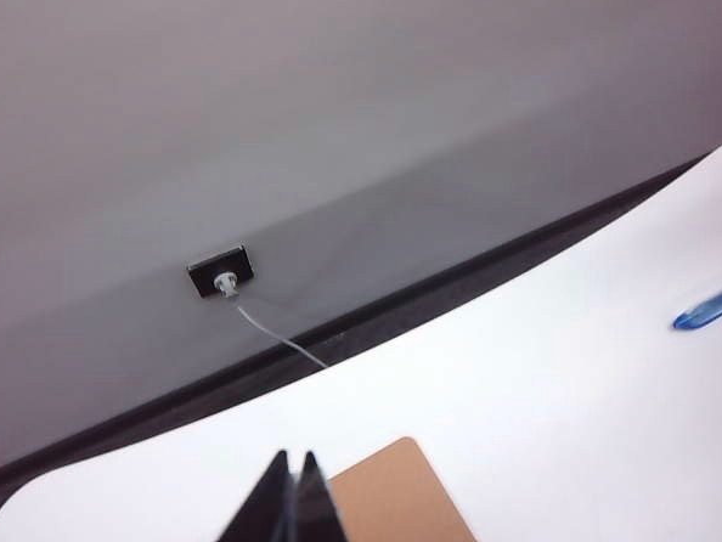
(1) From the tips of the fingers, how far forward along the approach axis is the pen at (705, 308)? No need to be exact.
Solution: 11 inches.
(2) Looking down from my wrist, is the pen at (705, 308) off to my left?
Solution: No.
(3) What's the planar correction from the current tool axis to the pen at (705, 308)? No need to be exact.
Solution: Right by 11 inches, down by 6 inches.
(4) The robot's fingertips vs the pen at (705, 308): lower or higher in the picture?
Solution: Lower.
